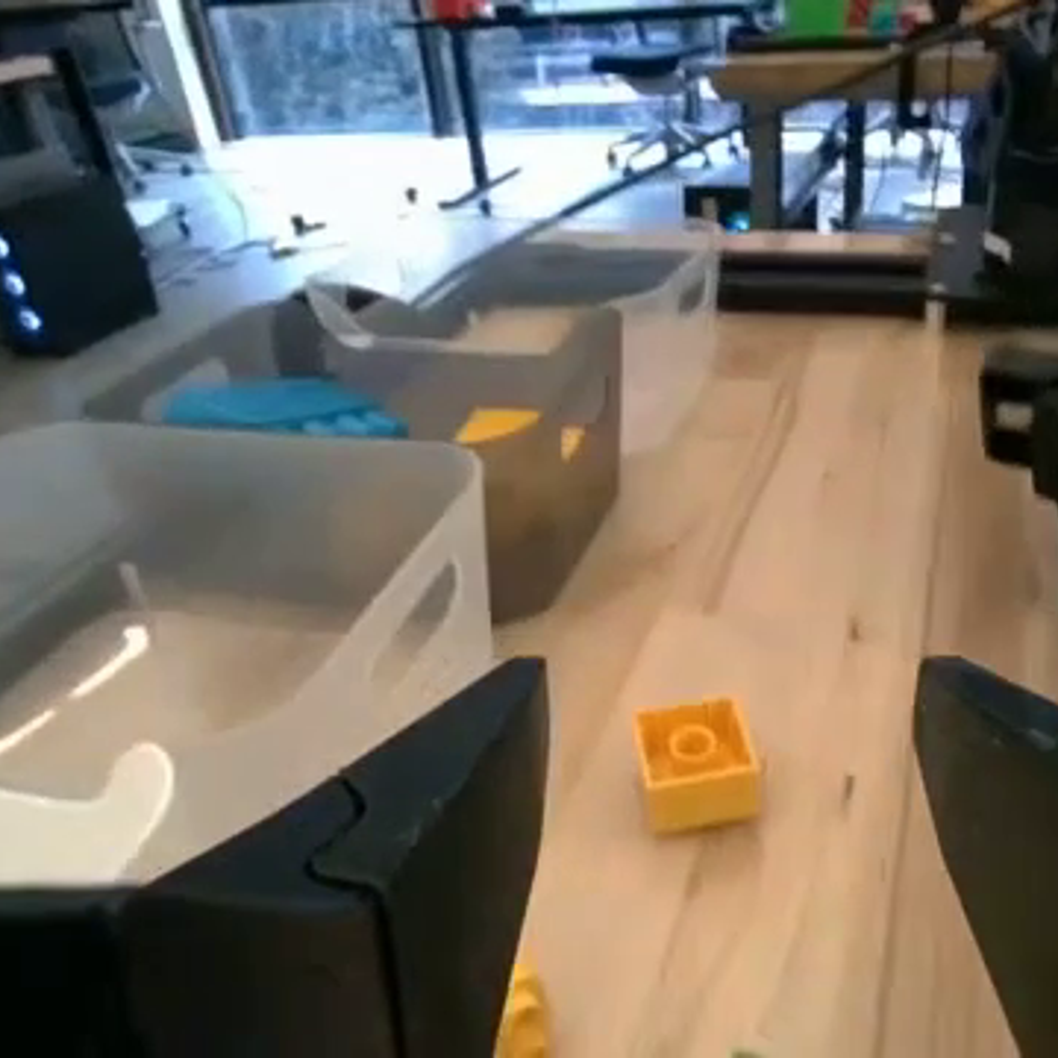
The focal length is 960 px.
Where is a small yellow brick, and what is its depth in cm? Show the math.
Location: (700, 762)
Edges: (689, 704), (708, 826)
Apparent span = √((708 - 689)² + (826 - 704)²) = 123 px
Real span ≈ 3.7 cm
Distance = focal length · real span / apparent span = 960 · 3.7 / 123 = 28.9 cm
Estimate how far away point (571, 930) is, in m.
0.250
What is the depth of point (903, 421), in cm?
48.3
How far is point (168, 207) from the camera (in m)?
4.359
